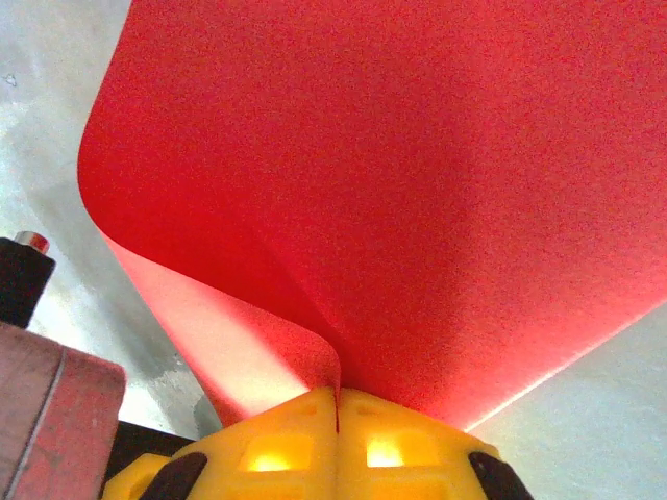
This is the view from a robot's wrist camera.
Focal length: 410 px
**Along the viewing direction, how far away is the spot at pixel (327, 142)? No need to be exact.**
0.07 m from the camera.

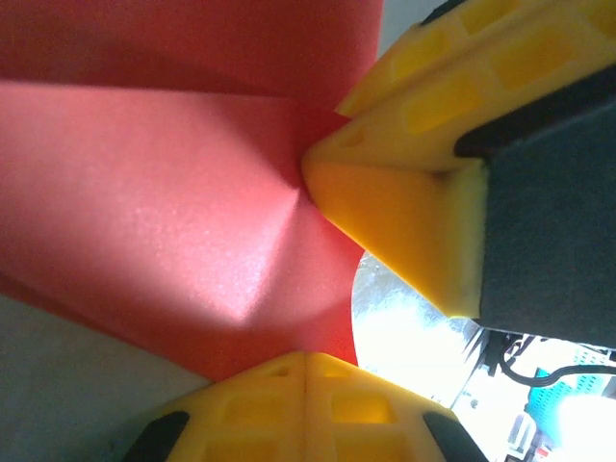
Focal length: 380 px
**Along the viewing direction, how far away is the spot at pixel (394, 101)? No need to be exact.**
0.06 m from the camera.

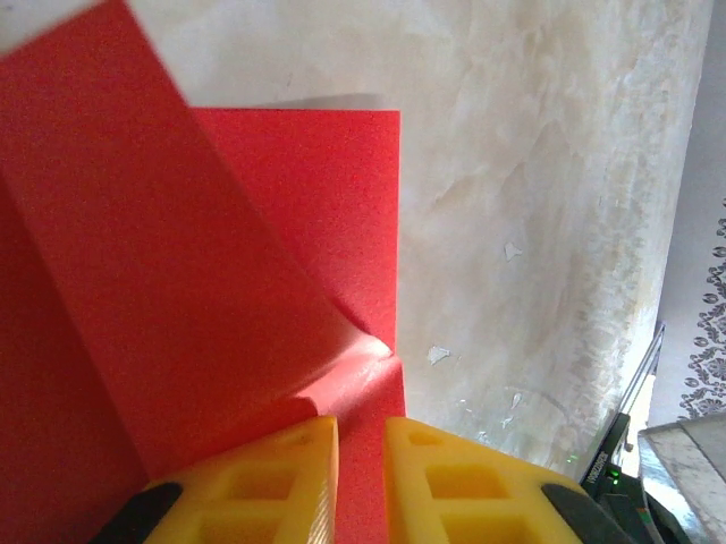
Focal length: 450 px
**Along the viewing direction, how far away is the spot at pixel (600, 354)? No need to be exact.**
0.31 m from the camera.

